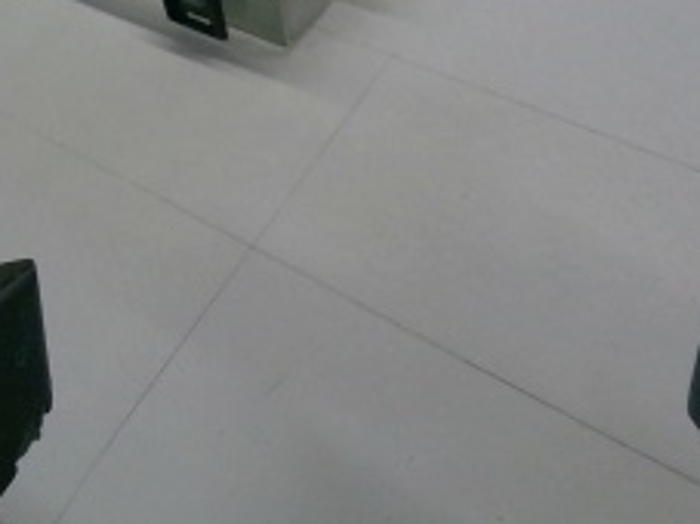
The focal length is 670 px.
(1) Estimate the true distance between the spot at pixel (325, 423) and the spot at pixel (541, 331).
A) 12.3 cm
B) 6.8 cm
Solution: B) 6.8 cm
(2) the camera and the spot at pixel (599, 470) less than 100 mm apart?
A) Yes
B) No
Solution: B) No
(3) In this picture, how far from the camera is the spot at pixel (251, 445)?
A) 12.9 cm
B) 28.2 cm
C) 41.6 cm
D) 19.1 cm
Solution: D) 19.1 cm
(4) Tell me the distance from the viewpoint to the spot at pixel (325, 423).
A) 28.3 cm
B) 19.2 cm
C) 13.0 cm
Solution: B) 19.2 cm
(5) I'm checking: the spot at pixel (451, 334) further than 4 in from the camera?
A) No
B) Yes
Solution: B) Yes
